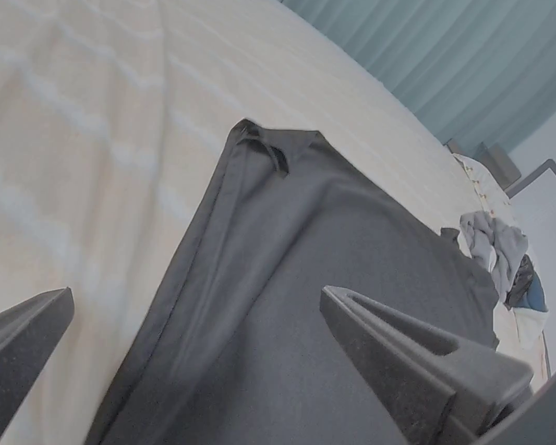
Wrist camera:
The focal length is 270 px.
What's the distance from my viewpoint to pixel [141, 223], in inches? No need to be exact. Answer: It's roughly 6 in from the lens.
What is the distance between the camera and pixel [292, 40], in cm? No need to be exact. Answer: Roughly 59 cm from the viewpoint.
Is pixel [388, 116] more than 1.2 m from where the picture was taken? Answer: No
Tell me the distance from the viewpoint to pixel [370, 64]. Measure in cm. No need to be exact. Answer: Roughly 131 cm.
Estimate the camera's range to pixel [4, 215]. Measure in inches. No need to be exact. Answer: Looks like 4 in.
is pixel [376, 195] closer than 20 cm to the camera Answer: No
